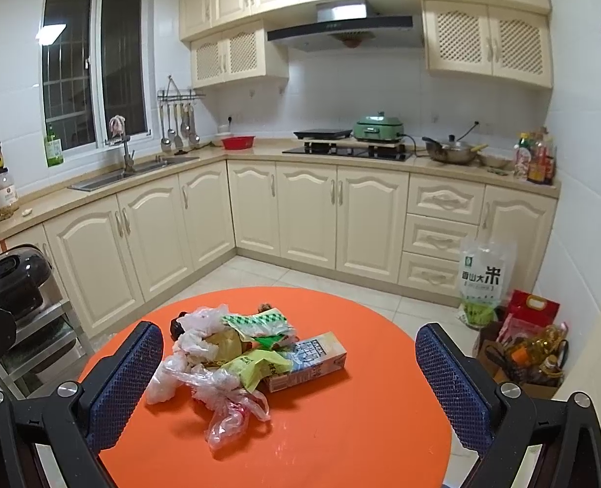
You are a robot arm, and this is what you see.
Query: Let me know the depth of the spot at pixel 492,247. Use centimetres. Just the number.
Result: 132.8
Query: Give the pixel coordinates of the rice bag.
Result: 483,281
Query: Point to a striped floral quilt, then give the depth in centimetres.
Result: Not found
